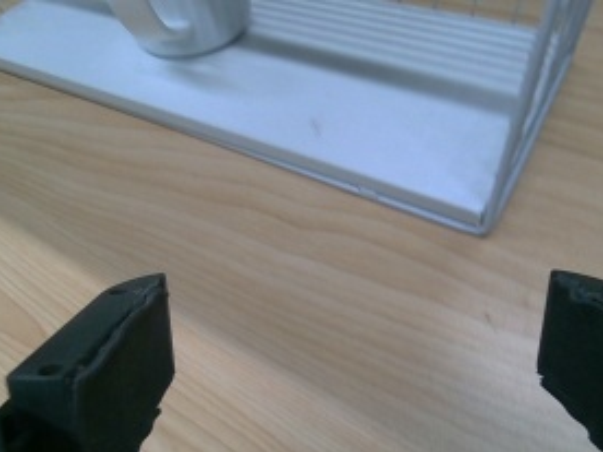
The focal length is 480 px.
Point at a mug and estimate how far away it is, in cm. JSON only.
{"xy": [180, 27], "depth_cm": 29.0}
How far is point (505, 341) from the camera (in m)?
0.19
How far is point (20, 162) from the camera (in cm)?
28.1
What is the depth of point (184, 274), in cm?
22.3
